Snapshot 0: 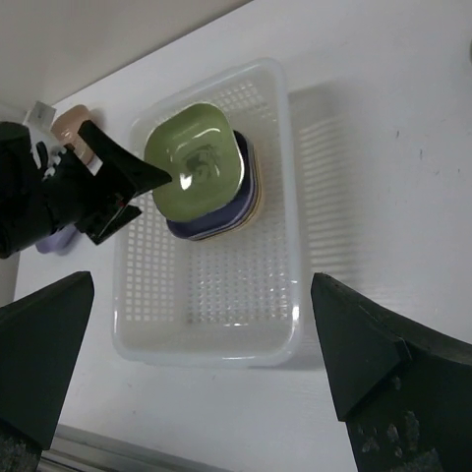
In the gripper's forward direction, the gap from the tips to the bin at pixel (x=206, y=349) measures 9.7 cm.
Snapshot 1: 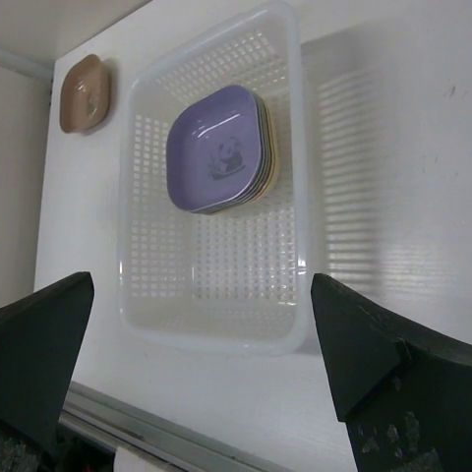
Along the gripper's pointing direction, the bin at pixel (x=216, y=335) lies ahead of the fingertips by 9.3 cm.
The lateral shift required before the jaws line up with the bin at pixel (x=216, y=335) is 0.7 cm to the right.
